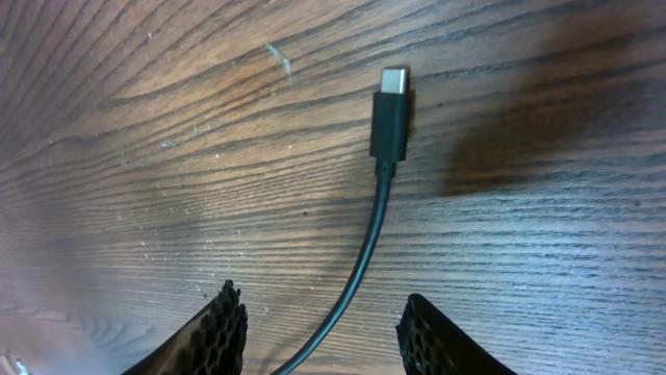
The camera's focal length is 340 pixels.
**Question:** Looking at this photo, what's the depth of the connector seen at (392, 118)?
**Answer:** Around 4.0 inches.

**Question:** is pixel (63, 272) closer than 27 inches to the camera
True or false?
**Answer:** True.

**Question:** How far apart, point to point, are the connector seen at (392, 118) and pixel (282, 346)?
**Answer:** Around 6.3 inches.

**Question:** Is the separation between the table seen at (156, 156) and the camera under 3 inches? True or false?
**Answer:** False.

